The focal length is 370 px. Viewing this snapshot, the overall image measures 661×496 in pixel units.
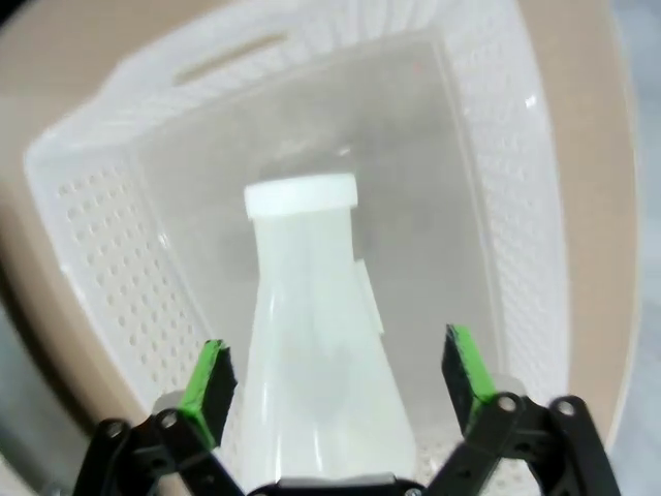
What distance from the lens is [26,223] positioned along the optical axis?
220mm

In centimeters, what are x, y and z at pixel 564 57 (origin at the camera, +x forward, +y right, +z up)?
(16.5, 13.5, 11.6)

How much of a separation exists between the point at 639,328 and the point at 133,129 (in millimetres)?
380

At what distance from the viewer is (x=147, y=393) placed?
0.565ft

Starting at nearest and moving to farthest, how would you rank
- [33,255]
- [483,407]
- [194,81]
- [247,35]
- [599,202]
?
[483,407] → [247,35] → [194,81] → [599,202] → [33,255]

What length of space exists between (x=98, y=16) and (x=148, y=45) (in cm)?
5.0

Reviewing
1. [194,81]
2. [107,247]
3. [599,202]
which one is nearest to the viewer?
[194,81]

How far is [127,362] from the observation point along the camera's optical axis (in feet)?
0.543

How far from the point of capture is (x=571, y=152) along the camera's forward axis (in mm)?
185

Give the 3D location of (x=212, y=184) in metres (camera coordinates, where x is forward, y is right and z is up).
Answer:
(0.203, -0.068, 0.042)

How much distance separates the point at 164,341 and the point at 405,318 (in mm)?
145

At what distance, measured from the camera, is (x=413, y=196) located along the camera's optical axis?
0.201 meters

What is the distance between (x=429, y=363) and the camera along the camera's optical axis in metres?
0.238

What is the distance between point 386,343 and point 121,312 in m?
0.159

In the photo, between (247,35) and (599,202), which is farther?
(599,202)

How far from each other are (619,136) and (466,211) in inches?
4.69

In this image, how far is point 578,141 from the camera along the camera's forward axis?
0.182m

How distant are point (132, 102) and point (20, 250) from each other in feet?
0.667

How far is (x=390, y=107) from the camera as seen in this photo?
18.4cm

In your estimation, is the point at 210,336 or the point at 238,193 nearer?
the point at 238,193

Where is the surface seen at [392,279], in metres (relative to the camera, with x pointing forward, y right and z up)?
(0.218, 0.036, -0.013)

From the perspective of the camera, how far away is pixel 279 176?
20.0cm
